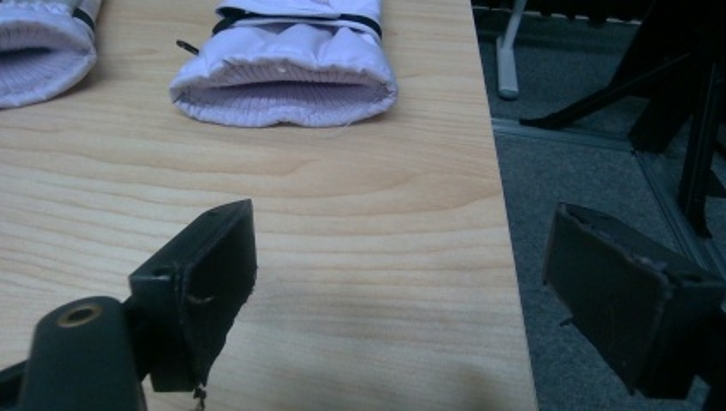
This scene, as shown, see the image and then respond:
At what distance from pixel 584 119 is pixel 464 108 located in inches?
52.05

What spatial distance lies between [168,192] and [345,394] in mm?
116

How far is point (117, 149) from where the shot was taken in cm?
18.5

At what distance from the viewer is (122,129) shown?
0.646 ft

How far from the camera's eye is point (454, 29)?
298 millimetres

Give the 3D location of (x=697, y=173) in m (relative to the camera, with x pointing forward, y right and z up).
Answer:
(0.965, 0.876, 0.082)

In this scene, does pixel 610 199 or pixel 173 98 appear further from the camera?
pixel 610 199

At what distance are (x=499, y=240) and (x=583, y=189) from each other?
3.567ft

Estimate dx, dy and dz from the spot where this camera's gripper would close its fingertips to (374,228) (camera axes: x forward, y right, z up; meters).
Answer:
(0.041, -0.004, -0.003)

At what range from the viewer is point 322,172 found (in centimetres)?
17.7

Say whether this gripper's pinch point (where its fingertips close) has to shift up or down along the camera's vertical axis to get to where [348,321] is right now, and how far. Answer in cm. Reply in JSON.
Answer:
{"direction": "down", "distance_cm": 3.3}

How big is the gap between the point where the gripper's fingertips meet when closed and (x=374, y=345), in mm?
40

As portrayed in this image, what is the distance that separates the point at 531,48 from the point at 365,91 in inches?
70.31

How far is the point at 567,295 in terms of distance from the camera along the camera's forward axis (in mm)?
84

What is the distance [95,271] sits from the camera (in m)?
0.137

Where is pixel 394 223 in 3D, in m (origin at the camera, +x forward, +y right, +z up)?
(0.156, 0.013, -0.008)

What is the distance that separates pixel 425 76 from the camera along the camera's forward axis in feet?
0.799

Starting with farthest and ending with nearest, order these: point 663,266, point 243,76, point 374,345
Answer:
1. point 243,76
2. point 374,345
3. point 663,266

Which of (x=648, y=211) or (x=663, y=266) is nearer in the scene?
(x=663, y=266)

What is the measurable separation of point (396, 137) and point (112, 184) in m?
0.137

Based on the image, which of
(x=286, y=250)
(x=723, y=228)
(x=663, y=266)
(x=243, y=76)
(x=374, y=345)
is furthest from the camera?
(x=723, y=228)

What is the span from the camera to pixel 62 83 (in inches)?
8.27

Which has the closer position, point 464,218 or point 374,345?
point 374,345

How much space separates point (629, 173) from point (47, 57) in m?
1.344

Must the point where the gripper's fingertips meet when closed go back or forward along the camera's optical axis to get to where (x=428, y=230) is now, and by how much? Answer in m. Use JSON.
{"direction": "forward", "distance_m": 0.041}

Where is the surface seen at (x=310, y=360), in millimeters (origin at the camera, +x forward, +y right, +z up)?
(116, -16, -49)

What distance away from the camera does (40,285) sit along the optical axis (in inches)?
5.24
